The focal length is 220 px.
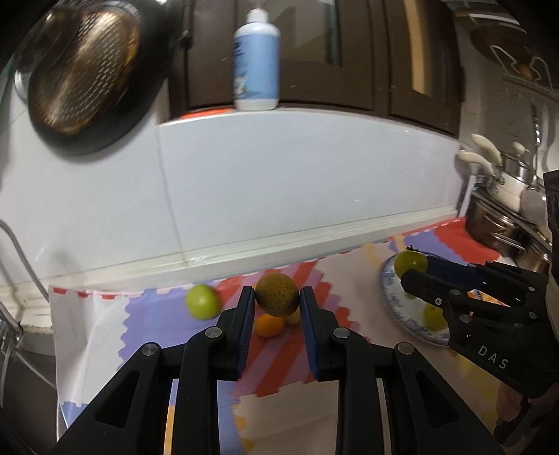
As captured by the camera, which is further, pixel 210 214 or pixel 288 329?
pixel 210 214

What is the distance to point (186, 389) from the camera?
47 millimetres

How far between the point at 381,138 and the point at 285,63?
19.6cm

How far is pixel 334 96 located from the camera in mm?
300

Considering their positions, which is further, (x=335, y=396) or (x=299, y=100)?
(x=299, y=100)

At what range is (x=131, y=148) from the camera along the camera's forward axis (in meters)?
0.200

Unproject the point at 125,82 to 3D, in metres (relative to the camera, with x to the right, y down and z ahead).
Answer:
(-0.150, -0.155, 0.130)

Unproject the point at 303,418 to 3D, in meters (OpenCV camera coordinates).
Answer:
(0.027, 0.180, 0.156)

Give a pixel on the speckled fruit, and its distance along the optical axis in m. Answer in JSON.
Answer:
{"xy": [277, 295], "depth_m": 0.109}

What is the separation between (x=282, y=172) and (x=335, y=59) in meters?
0.241

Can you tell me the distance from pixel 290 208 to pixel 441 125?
49.7 cm

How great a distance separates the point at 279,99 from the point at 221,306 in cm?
32.1

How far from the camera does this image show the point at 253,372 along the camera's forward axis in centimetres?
20.5

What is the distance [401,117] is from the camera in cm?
34.9

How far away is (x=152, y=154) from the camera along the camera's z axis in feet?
0.700

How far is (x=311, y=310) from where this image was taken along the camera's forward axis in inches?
3.55

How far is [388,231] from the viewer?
0.390m

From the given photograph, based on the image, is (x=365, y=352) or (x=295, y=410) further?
(x=295, y=410)
